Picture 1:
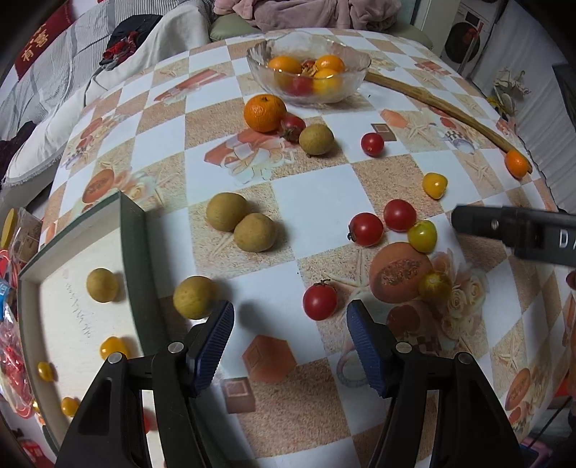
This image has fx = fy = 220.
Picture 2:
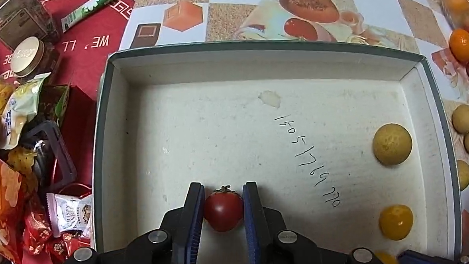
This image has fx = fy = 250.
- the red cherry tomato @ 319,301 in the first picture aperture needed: 2.1 cm
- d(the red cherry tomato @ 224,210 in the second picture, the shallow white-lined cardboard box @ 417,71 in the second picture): 16.2 cm
